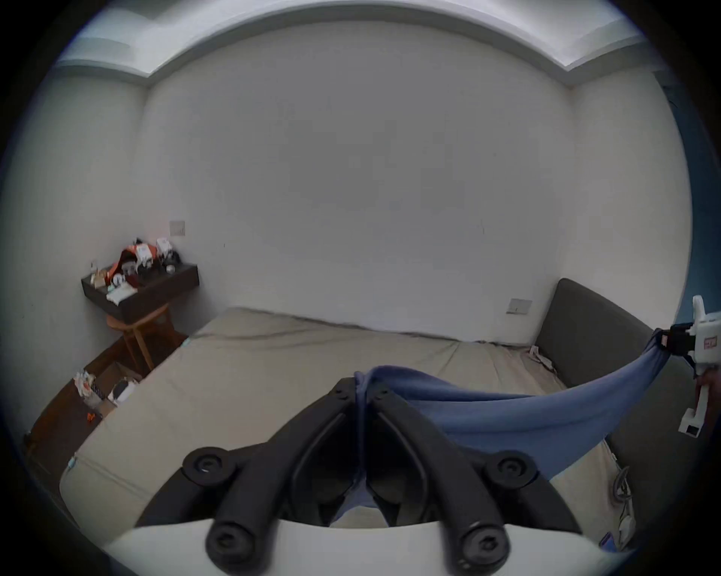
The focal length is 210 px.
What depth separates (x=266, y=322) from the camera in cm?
106.0

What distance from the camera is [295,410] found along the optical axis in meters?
0.605

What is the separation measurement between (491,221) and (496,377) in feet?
2.487

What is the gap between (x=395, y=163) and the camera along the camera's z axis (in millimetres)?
854

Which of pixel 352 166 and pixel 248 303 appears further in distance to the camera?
pixel 248 303

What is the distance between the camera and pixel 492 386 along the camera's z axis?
767 mm

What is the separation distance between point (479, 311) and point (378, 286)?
59.1 cm

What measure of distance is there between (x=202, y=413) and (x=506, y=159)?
5.425 feet

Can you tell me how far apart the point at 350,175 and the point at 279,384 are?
0.926 m

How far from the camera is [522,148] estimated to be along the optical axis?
2.419 feet

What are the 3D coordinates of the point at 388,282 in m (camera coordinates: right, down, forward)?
(0.136, -0.029, 1.058)

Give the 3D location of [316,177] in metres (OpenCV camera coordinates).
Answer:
(-0.208, -0.520, 0.902)

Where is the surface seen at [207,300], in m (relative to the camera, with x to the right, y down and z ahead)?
(-1.025, 0.082, 1.197)

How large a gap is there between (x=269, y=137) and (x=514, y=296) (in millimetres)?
1573

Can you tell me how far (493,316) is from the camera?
107.6cm

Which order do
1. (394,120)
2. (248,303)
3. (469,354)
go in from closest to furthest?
1. (394,120)
2. (469,354)
3. (248,303)

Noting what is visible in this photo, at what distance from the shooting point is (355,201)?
93.1 centimetres

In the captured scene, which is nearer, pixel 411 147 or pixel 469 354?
pixel 411 147

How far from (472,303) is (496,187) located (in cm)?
62.1

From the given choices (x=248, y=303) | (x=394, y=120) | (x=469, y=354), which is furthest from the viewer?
(x=248, y=303)

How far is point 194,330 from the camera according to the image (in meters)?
1.311

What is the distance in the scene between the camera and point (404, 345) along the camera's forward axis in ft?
3.395

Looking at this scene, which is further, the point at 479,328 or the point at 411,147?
the point at 479,328
